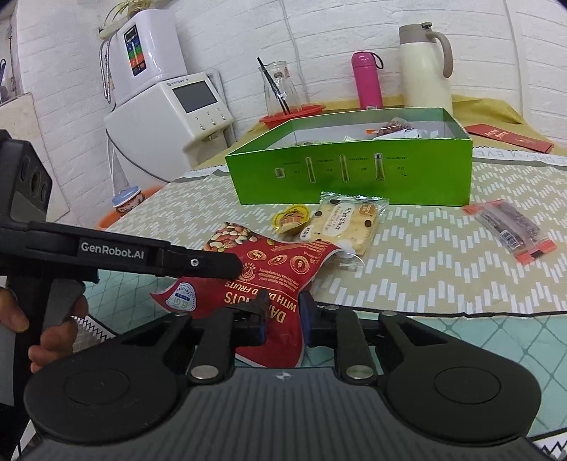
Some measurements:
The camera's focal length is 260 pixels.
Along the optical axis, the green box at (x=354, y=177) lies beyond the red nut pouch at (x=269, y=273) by 3.5 inches.
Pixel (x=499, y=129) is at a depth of 16.0 inches.
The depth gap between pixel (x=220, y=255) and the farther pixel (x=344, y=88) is 20.6 inches.
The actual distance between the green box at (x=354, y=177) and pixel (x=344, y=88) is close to 22.2 inches.
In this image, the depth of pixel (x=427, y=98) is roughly 19.7 inches.
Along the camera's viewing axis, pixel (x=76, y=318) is 8.5 inches out.
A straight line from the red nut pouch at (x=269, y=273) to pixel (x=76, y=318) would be 9.3 inches long.
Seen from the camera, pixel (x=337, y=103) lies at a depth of 27.8 inches.
